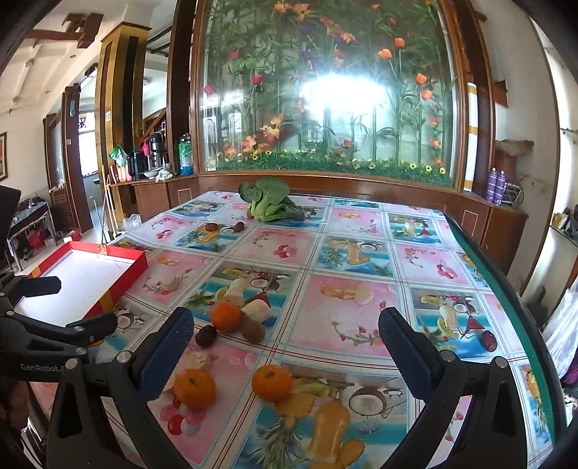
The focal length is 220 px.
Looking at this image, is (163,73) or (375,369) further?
(163,73)

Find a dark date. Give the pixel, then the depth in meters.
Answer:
(206, 336), 0.200 meters

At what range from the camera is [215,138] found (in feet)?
4.641

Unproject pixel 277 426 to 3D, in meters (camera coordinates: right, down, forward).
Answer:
(-0.007, 0.143, 0.130)

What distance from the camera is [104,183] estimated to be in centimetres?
154.6

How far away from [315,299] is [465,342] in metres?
0.204

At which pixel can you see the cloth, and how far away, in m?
[346, 252], 0.382 m

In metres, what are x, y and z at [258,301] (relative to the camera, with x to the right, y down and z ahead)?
(-0.031, 0.063, 0.237)

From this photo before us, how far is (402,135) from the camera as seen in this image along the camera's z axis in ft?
3.723

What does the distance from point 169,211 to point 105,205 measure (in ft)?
6.243

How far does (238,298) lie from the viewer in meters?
0.254

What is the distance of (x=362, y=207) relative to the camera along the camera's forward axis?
56.6cm

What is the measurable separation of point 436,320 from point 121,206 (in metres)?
2.392

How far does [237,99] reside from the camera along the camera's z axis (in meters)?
1.250

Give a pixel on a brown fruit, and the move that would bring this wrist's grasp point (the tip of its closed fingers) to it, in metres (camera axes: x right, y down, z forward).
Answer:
(253, 331), offset (-0.033, 0.048, 0.073)

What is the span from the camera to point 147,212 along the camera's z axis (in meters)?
1.551

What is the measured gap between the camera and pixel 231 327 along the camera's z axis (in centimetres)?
21.2

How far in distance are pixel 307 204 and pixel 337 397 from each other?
50.1 cm

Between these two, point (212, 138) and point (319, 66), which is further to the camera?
point (212, 138)

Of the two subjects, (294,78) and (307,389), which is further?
(294,78)
